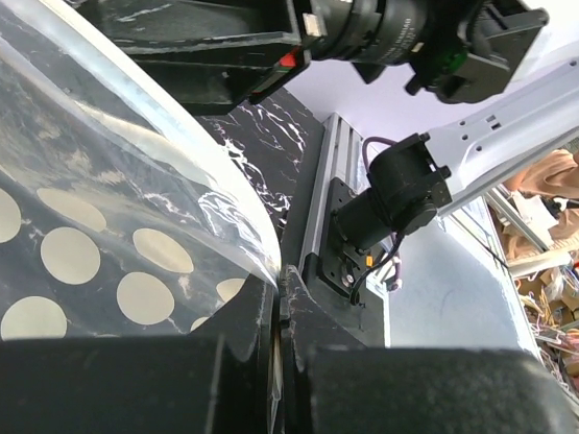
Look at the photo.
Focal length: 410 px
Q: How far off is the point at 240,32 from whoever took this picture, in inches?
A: 6.2in
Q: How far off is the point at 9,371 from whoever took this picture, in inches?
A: 1.3in
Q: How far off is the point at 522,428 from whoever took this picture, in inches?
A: 1.2in
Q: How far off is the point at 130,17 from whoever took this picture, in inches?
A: 5.5in
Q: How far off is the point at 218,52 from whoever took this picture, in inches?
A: 5.9in
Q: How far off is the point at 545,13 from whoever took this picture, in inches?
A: 10.3in
